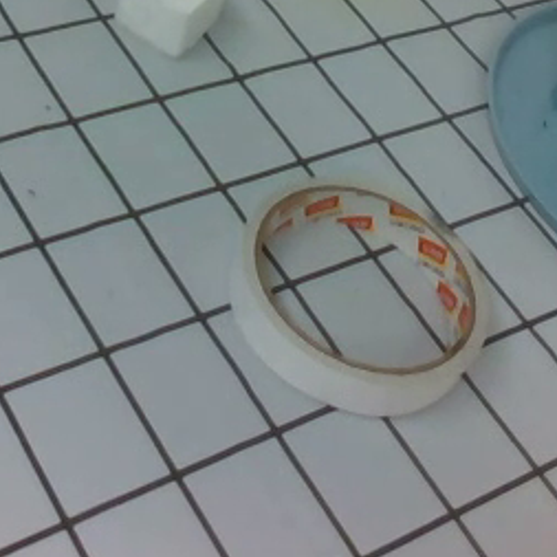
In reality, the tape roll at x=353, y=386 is 8.5 cm wide.
